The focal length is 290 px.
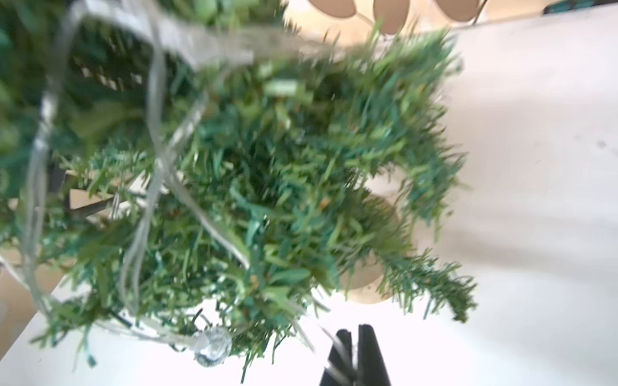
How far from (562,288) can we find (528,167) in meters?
0.115

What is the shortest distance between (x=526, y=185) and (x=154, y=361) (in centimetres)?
46.7

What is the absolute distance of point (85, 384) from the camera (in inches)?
17.15

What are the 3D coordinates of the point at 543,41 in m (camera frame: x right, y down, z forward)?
(0.310, -0.186, 0.337)

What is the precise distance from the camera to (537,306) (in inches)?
8.54

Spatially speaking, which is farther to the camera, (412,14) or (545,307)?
(412,14)

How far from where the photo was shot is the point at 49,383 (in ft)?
1.551

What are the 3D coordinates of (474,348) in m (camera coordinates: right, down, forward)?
(0.137, 0.119, 0.227)

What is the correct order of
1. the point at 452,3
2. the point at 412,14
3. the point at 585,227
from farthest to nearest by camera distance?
the point at 412,14, the point at 452,3, the point at 585,227

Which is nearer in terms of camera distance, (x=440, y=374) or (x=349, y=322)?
(x=440, y=374)

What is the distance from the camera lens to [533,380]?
0.199 meters

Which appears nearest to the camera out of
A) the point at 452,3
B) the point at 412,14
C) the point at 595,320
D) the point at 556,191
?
the point at 595,320

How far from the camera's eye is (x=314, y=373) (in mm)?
285

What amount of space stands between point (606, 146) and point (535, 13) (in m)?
0.243

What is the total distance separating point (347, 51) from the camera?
70mm

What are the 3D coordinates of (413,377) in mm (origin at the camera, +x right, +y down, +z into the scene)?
(89, 145, 241)

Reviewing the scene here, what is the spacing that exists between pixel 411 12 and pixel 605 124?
333 mm

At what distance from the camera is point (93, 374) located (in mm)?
436

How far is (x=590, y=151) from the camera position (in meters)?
0.247

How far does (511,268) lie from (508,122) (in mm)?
163

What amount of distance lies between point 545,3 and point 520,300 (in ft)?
1.362

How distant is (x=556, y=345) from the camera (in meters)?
0.200

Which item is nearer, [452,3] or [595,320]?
[595,320]
